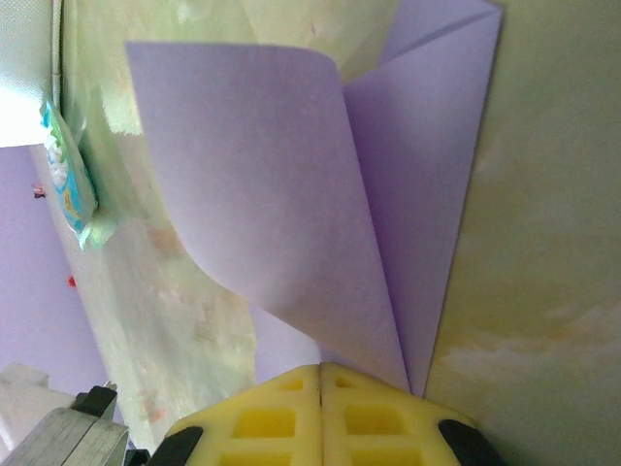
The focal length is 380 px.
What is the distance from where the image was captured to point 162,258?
0.596 ft

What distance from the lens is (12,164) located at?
66.3 centimetres

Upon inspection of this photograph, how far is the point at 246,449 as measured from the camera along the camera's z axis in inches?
2.29

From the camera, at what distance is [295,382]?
0.266 ft

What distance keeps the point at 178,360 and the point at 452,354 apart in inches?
7.43

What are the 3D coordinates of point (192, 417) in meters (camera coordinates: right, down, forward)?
(-0.022, 0.033, 0.067)

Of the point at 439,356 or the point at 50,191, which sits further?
the point at 50,191

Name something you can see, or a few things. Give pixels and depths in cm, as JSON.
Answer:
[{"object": "packet", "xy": [68, 175], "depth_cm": 23.5}, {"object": "folded paper", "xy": [291, 175], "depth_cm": 5.7}]

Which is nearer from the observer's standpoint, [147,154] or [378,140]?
[378,140]

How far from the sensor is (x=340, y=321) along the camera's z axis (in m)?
0.068

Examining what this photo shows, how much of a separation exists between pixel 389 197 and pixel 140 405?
17.20 inches

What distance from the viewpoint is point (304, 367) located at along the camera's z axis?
8.7 cm

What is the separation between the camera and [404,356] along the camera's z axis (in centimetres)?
7.3

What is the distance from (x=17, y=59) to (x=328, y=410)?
10.30 inches

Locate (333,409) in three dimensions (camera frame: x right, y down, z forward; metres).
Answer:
(0.004, 0.032, 0.068)

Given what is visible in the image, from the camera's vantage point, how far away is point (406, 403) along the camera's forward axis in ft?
0.229

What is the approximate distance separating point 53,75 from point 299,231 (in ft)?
0.848

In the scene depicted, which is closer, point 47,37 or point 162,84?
point 162,84
